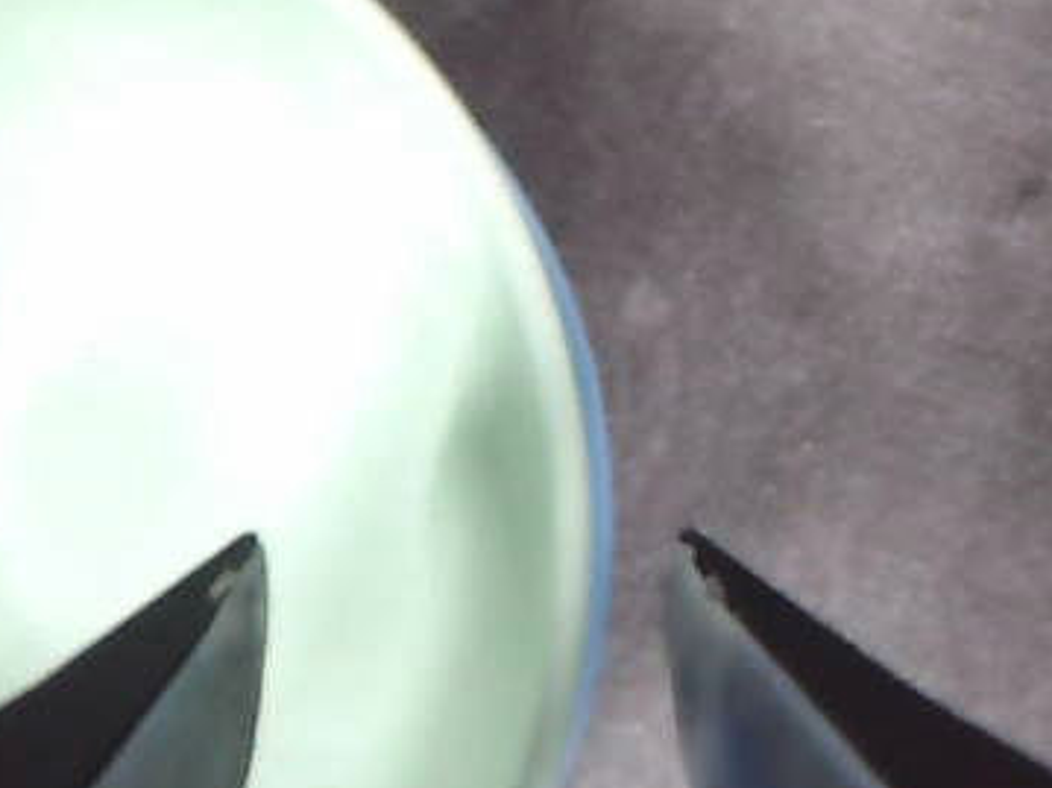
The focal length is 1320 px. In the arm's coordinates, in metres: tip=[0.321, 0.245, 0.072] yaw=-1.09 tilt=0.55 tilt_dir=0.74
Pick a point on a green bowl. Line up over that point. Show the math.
Green bowl: at (10, 235)
Going straight down, the gripper lands at: (496, 561)
Gap right in the image ≈ -0.073 m
Gap up in the image ≈ 0.044 m
Image right, in the arm's axes = (cos(yaw), sin(yaw)) = (cos(-1.09), sin(-1.09)) = (0.462, -0.887)
Image up, in the arm's axes = (-sin(yaw), cos(yaw)) = (0.887, 0.462)
Move = gap right * image right + gap up * image up = -0.073 * (0.462, -0.887) + 0.044 * (0.887, 0.462) = (0.005, 0.085) m
New position = tip + move = (0.321, 0.245) + (0.005, 0.085) = (0.326, 0.330) m
Length of the move = sqrt(0.005^2 + 0.085^2) = 0.085 m
Lined up before moving (within 0.02 m)? 0.085 >= 0.02, so no
